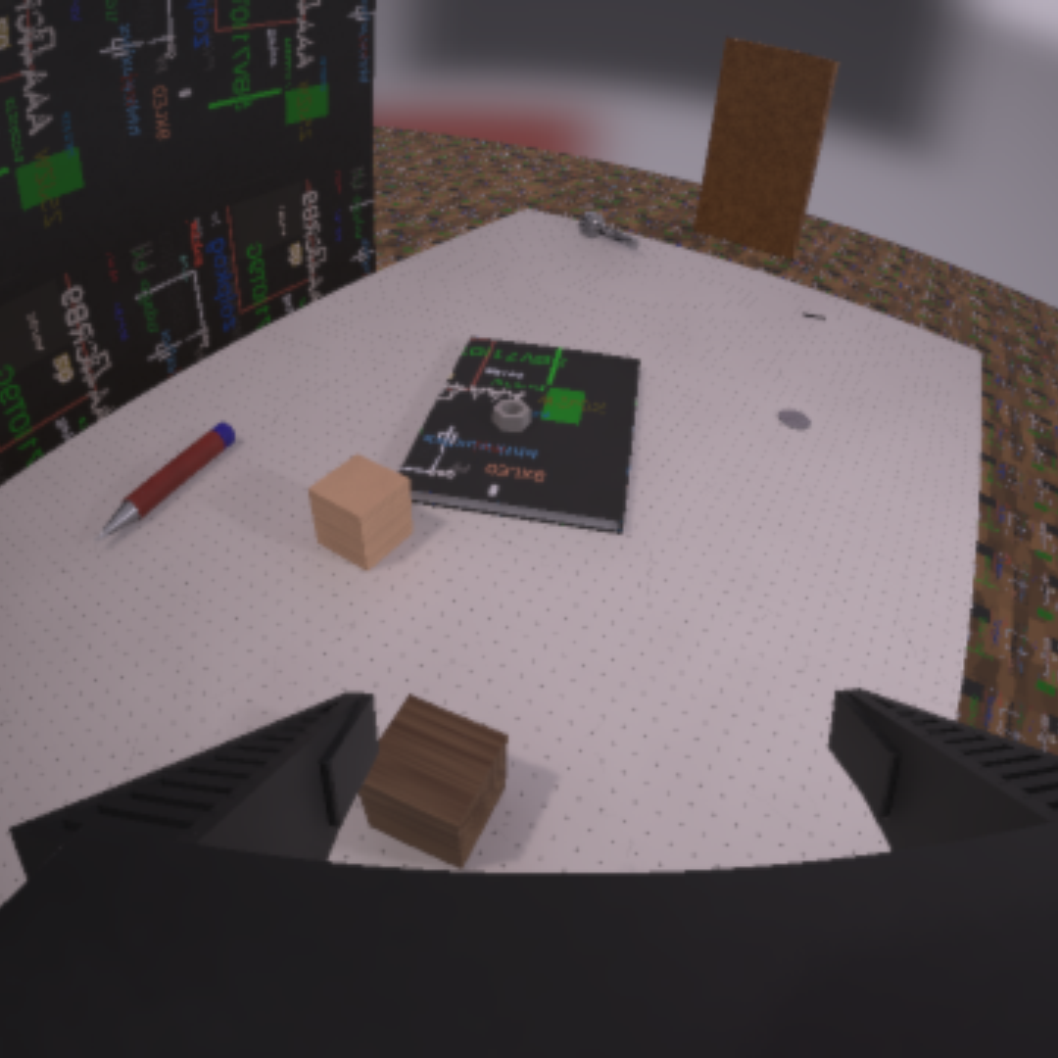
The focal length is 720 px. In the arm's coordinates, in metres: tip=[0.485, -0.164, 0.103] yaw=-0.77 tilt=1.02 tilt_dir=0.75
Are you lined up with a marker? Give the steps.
Marker: pixel (168, 477)
Where the gripper would land, going straight down: (556, 927)
Error right in the image ≈ -0.219 m
Error up in the image ≈ 0.213 m
Image right, in the arm's axes = (cos(yaw), sin(yaw)) = (cos(-0.77), sin(-0.77)) = (0.718, -0.696)
Image up, in the arm's axes = (-sin(yaw), cos(yaw)) = (0.696, 0.718)
Move = error right * image right + error up * image up = -0.219 * (0.718, -0.696) + 0.213 * (0.696, 0.718) = (-0.009, 0.305) m
Goal = tip + move = (0.485, -0.164) + (-0.009, 0.305) = (0.476, 0.141) m
Distance to move = sqrt((-0.009)^2 + 0.305^2) = 0.305 m
Lined up (within 0.02 m)? 0.305 >= 0.02, so no
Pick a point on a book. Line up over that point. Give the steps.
Book: pixel (536, 459)
Where the gripper would land, going straight down: (556, 927)
Error right in the image ≈ -0.015 m
Error up in the image ≈ 0.252 m
Image right, in the arm's axes = (cos(yaw), sin(yaw)) = (cos(-0.77), sin(-0.77)) = (0.718, -0.696)
Image up, in the arm's axes = (-sin(yaw), cos(yaw)) = (0.696, 0.718)
Move = error right * image right + error up * image up = -0.015 * (0.718, -0.696) + 0.252 * (0.696, 0.718) = (0.165, 0.191) m
Goal = tip + move = (0.485, -0.164) + (0.165, 0.191) = (0.650, 0.027) m
Distance to move = sqrt(0.165^2 + 0.191^2) = 0.252 m
Lined up before moving (within 0.02 m)? 0.252 >= 0.02, so no
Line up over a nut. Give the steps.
Nut: pixel (512, 415)
Where the gripper would land, going straight down: (556, 927)
Error right in the image ≈ -0.030 m
Error up in the image ≈ 0.281 m
Image right, in the arm's axes = (cos(yaw), sin(yaw)) = (cos(-0.77), sin(-0.77)) = (0.718, -0.696)
Image up, in the arm's axes = (-sin(yaw), cos(yaw)) = (0.696, 0.718)
Move = error right * image right + error up * image up = -0.030 * (0.718, -0.696) + 0.281 * (0.696, 0.718) = (0.174, 0.223) m
Goal = tip + move = (0.485, -0.164) + (0.174, 0.223) = (0.659, 0.059) m
Distance to move = sqrt(0.174^2 + 0.223^2) = 0.283 m
Lined up before moving (within 0.02 m)? 0.283 >= 0.02, so no
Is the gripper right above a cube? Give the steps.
Cube: pixel (362, 509)
Where the gripper would land, going straight down: (556, 927)
Error right in the image ≈ -0.093 m
Error up in the image ≈ 0.170 m
Image right, in the arm's axes = (cos(yaw), sin(yaw)) = (cos(-0.77), sin(-0.77)) = (0.718, -0.696)
Image up, in the arm's axes = (-sin(yaw), cos(yaw)) = (0.696, 0.718)
Move = error right * image right + error up * image up = -0.093 * (0.718, -0.696) + 0.170 * (0.696, 0.718) = (0.052, 0.187) m
Goal = tip + move = (0.485, -0.164) + (0.052, 0.187) = (0.537, 0.023) m
Distance to move = sqrt(0.052^2 + 0.187^2) = 0.194 m
Lined up (within 0.02 m)? 0.194 >= 0.02, so no
